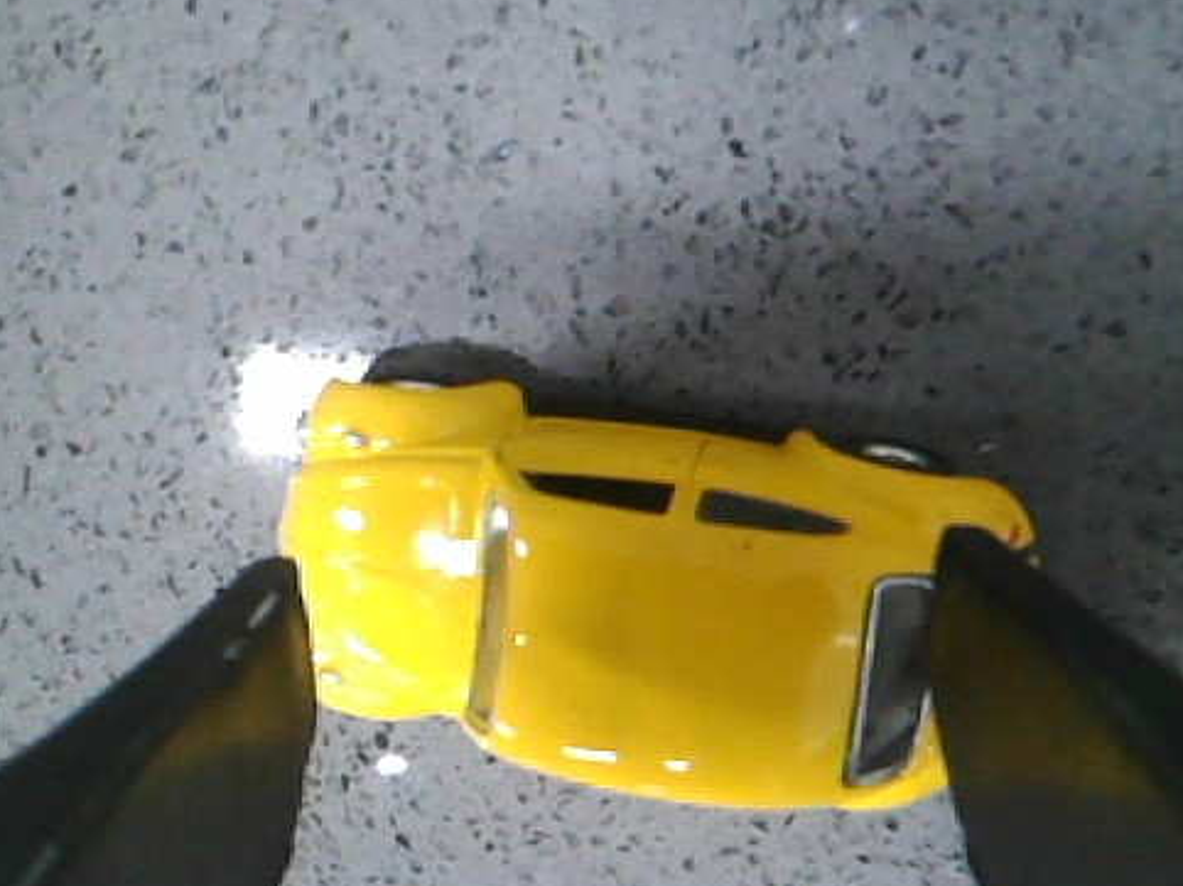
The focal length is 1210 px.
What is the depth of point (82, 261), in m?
0.189
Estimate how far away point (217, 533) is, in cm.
19.0
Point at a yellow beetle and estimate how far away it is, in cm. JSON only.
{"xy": [651, 609], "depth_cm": 14.4}
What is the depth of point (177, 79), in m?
0.184
